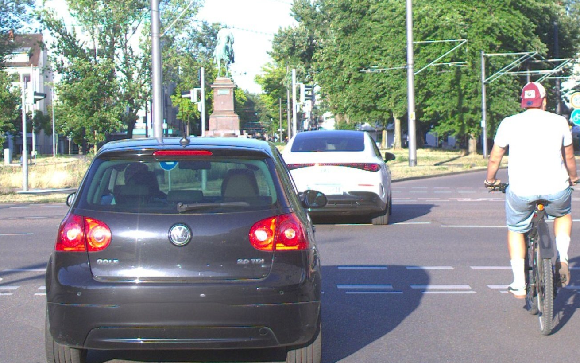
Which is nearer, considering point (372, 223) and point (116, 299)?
point (116, 299)

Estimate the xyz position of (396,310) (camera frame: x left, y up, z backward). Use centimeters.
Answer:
(-90, -107, -1274)

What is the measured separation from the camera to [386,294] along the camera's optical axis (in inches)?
540

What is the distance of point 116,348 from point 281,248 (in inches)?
45.3

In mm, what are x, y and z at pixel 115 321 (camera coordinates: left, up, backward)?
(992, -789, -8652)

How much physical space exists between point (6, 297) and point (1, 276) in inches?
76.9

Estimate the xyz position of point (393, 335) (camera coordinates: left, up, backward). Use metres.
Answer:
(-0.77, -1.13, -11.25)

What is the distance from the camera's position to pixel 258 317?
344 inches

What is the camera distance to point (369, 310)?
502 inches

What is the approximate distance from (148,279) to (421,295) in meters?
5.34

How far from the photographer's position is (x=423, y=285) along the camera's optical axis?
14551 mm

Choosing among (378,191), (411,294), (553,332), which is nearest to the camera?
(553,332)

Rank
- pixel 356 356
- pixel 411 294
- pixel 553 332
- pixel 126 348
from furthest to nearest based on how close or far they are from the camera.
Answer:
pixel 411 294, pixel 553 332, pixel 356 356, pixel 126 348

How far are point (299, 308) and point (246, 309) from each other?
0.31 metres

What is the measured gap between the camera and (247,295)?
8.71 m

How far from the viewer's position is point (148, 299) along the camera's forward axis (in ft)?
28.7

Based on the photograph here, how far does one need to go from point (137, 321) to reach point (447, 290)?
19.3 feet

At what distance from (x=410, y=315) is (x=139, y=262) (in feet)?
13.4

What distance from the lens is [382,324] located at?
38.8 ft

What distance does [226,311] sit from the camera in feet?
29.2

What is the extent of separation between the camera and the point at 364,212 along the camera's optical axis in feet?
73.9

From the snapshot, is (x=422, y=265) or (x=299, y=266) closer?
(x=299, y=266)

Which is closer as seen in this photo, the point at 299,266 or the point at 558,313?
the point at 299,266
